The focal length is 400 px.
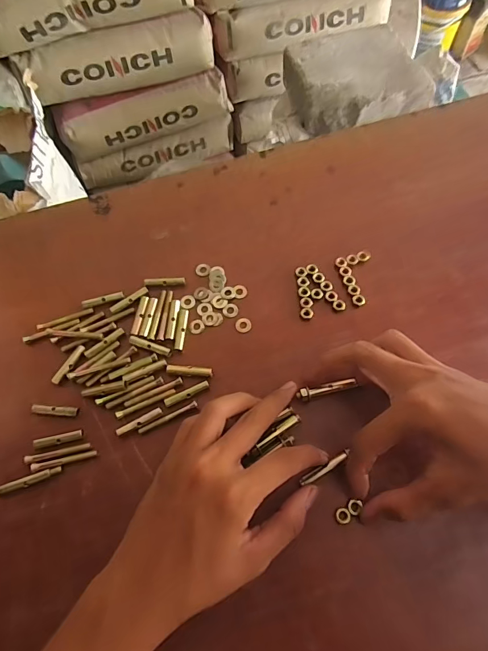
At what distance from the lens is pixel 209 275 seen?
369 millimetres

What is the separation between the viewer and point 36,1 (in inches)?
27.77

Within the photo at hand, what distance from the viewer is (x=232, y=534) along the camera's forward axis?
0.773 feet

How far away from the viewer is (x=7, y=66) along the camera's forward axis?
796 millimetres

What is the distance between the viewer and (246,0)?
82.2cm

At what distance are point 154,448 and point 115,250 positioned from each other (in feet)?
0.636

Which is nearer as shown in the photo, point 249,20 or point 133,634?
point 133,634

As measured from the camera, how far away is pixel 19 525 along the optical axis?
284 mm

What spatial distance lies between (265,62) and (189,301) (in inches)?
32.95

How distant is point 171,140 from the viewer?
1.030 metres

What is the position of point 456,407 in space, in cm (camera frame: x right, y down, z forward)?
(12.3, 4.7, 23.3)

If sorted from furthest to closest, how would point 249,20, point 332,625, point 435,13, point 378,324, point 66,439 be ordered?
point 435,13 → point 249,20 → point 378,324 → point 66,439 → point 332,625

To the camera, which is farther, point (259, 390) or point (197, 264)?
point (197, 264)

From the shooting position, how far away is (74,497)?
0.292m

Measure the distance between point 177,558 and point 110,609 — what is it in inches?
1.79

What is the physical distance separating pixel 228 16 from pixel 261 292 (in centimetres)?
78.9

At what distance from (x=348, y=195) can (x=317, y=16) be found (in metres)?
0.728

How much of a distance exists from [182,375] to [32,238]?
0.224 m

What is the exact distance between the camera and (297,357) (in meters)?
0.336

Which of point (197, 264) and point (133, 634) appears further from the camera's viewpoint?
point (197, 264)

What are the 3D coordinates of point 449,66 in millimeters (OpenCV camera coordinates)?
(375, -473, 738)

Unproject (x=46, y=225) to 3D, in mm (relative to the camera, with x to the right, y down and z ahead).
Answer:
(-201, -102, 412)

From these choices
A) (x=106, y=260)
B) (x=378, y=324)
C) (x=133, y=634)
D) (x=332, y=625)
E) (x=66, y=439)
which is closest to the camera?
(x=133, y=634)
